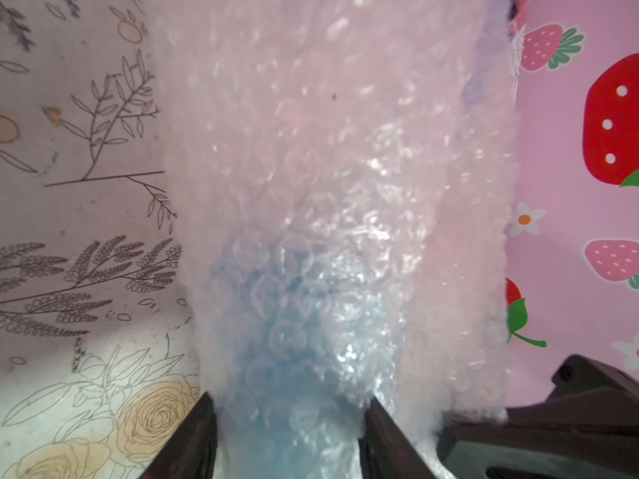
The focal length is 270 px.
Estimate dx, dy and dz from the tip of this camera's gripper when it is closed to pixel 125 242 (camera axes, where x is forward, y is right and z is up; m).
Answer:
(0.010, -0.070, 0.052)

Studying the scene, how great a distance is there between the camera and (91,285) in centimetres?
9.6

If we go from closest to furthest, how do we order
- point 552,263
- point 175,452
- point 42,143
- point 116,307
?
point 175,452, point 42,143, point 116,307, point 552,263

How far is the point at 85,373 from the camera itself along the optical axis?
0.10m

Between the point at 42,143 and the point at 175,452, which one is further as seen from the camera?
the point at 42,143

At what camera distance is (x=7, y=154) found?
77 millimetres

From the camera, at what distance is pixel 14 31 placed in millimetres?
76

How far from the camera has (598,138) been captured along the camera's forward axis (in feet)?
1.57

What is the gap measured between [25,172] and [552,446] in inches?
8.91

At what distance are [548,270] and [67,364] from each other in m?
0.67

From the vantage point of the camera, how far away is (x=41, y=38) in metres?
0.08

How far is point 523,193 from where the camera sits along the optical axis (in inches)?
21.45

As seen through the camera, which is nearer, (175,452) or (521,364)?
(175,452)

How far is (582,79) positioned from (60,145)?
67.8cm

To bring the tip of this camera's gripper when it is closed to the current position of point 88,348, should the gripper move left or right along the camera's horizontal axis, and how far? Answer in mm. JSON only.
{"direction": "left", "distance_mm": 83}

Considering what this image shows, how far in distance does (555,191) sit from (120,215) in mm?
645

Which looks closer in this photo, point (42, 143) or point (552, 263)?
point (42, 143)

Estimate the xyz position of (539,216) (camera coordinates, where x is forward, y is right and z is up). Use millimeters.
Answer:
(533, 395, 38)

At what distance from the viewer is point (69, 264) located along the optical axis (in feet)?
0.30

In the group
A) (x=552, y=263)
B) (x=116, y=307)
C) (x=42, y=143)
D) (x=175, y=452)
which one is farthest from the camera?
(x=552, y=263)

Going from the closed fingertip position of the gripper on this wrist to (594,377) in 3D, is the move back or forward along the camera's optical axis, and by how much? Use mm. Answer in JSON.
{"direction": "forward", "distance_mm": 56}

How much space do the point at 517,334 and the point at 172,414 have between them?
650 mm

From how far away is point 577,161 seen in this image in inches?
19.53

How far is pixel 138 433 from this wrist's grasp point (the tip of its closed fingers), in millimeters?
83

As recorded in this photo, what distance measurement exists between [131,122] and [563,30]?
668mm

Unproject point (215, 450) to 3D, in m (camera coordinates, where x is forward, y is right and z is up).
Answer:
(0.083, -0.034, -0.065)

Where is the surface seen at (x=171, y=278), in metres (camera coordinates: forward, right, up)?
(0.117, -0.069, -0.017)
